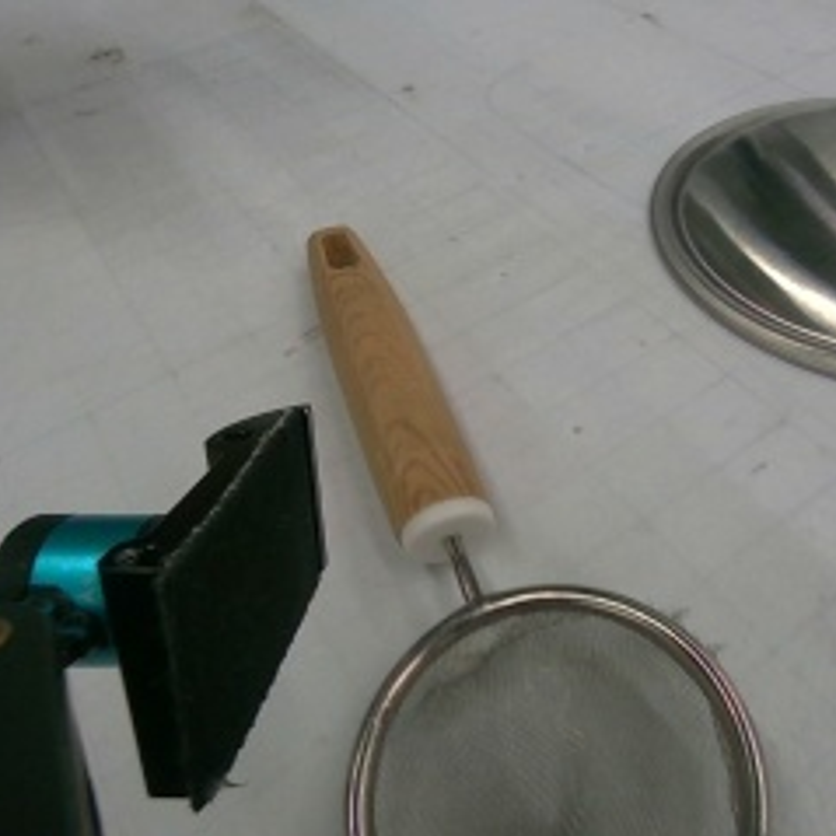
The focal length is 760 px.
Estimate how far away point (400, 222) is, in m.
0.254
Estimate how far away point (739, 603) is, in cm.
15.8
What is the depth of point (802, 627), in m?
0.154
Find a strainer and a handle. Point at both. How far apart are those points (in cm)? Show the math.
Strainer: at (557, 725), depth ≈ 14.5 cm
Handle: at (418, 456), depth ≈ 16.2 cm
Gap across the image ≈ 5.8 cm
Depth gap = 16.2 - 14.5 = 1.7 cm
Distance = sqrt(gap across the image^2 + depth gap^2) = sqrt(5.8^2 + 1.7^2) = 6.0 cm
